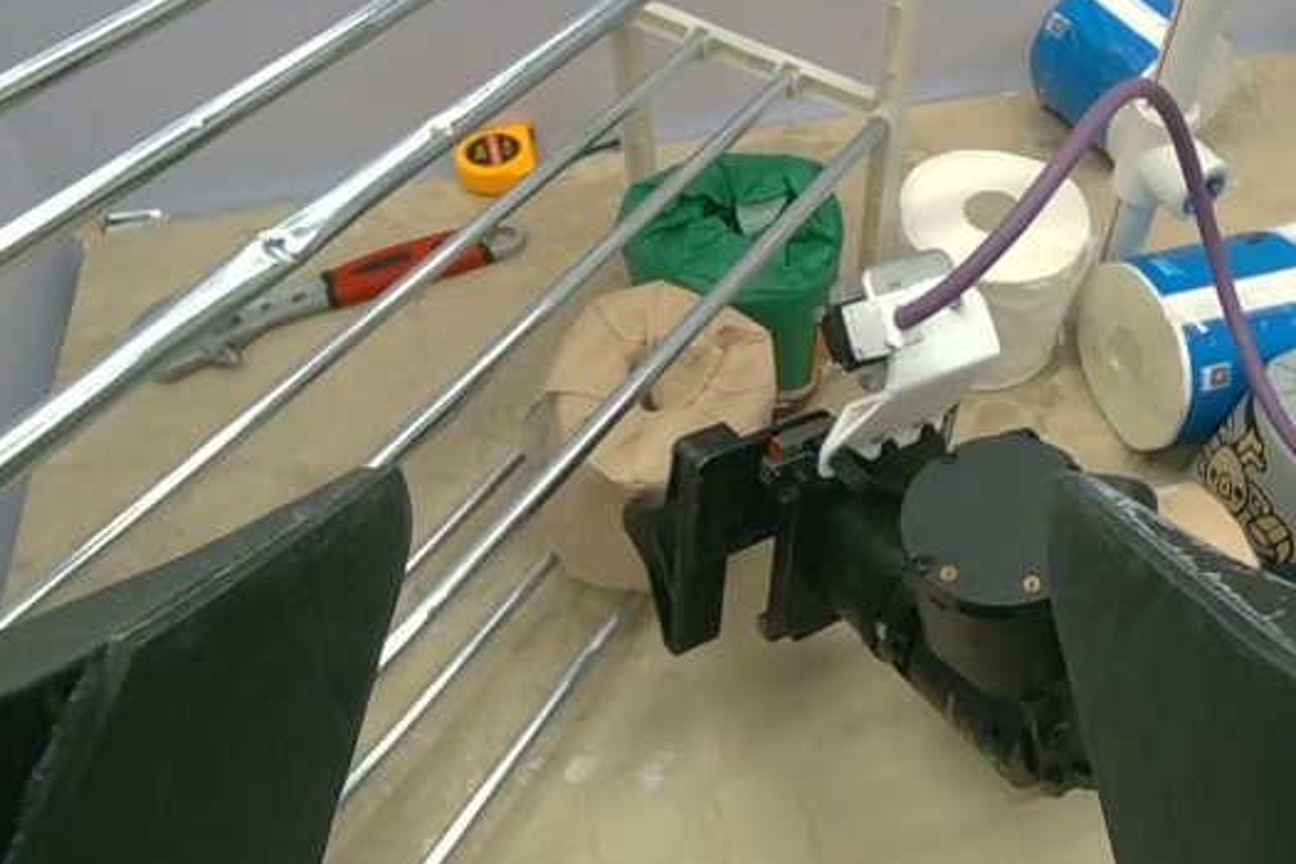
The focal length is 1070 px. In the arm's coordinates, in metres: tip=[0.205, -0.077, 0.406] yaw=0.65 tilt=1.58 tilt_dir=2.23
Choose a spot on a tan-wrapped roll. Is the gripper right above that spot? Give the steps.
Tan-wrapped roll: pixel (714, 386)
Going straight down, the gripper lands: below the image
Gap right in the image ≈ -0.022 m
Gap up in the image ≈ 0.224 m
Image right, in the arm's axes = (cos(yaw), sin(yaw)) = (cos(0.65), sin(0.65)) = (0.796, 0.605)
Image up, in the arm's axes = (-sin(yaw), cos(yaw)) = (-0.605, 0.796)
Move = gap right × image right + gap up × image up = -0.022 × (0.796, 0.605) + 0.224 × (-0.605, 0.796) = (-0.153, 0.165) m
Target = tip + move = (0.205, -0.077) + (-0.153, 0.165) = (0.052, 0.088) m
Distance to move = √((-0.153)² + 0.165²) = 0.225 m
Lined up (within 0.02 m)? 0.225 ≥ 0.02, so no
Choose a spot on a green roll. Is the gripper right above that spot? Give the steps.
Green roll: pixel (694, 243)
Going straight down, the gripper lands: below the image
Gap right in the image ≈ -0.034 m
Gap up in the image ≈ 0.300 m
Image right, in the arm's axes = (cos(yaw), sin(yaw)) = (cos(0.65), sin(0.65)) = (0.796, 0.605)
Image up, in the arm's axes = (-sin(yaw), cos(yaw)) = (-0.605, 0.796)
Move = gap right × image right + gap up × image up = -0.034 × (0.796, 0.605) + 0.300 × (-0.605, 0.796) = (-0.209, 0.218) m
Target = tip + move = (0.205, -0.077) + (-0.209, 0.218) = (-0.004, 0.141) m
Distance to move = √((-0.209)² + 0.218²) = 0.302 m
Lined up (within 0.02 m)? 0.302 ≥ 0.02, so no
